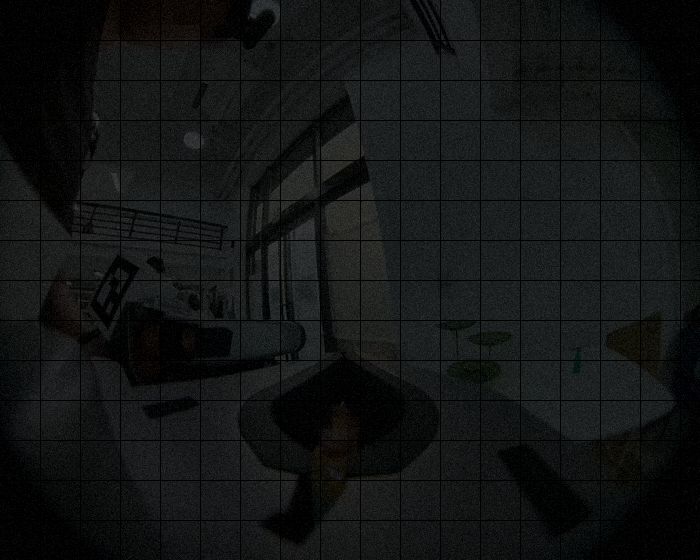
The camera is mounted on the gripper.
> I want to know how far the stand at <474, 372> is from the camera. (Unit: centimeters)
58 cm
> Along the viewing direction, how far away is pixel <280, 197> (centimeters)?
308 cm
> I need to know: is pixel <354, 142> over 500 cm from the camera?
no
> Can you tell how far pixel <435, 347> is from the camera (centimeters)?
96 cm
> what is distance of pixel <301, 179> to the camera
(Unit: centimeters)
266 cm
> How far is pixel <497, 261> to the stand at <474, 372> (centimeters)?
64 cm
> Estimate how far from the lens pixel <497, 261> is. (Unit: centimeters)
77 cm
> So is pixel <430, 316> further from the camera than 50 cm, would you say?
yes
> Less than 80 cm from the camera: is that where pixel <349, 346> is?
no
